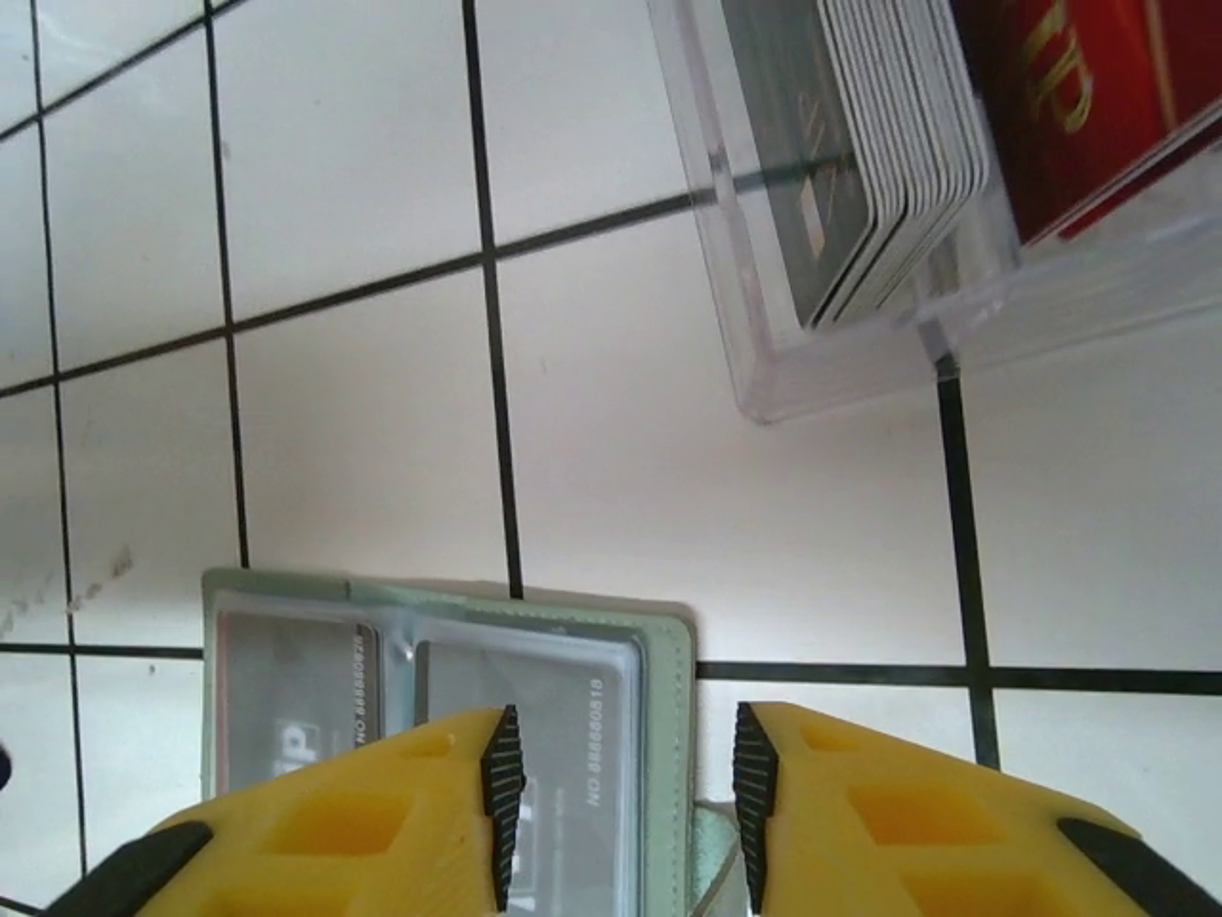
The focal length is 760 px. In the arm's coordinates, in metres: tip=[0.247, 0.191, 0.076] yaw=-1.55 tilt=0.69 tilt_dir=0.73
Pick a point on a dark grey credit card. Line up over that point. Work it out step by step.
Dark grey credit card: pixel (298, 679)
Spot straight below the gripper: (783, 646)
Error right in the image ~ -0.126 m
Error up in the image ~ -0.016 m
Image right, in the arm's axes = (cos(yaw), sin(yaw)) = (cos(-1.55), sin(-1.55)) = (0.021, -1.000)
Image up, in the arm's axes = (-sin(yaw), cos(yaw)) = (1.000, 0.021)
Move = error right * image right + error up * image up = -0.126 * (0.021, -1.000) + (-0.016) * (1.000, 0.021) = (-0.019, 0.126) m
New position = tip + move = (0.247, 0.191) + (-0.019, 0.126) = (0.228, 0.317) m
Distance to move = sqrt((-0.019)**2 + 0.126**2) = 0.127 m
Lined up before the move (within 0.02 m)? 0.127 >= 0.02, so no
